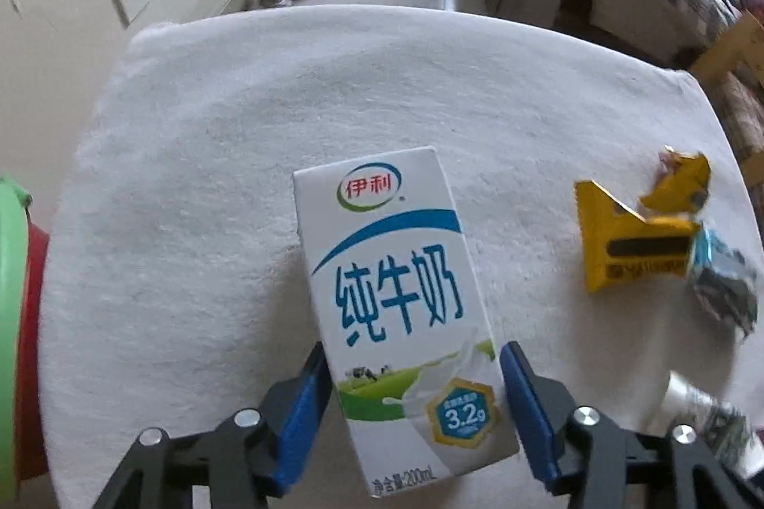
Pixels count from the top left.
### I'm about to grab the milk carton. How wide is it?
50 millimeters

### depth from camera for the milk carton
105 millimeters

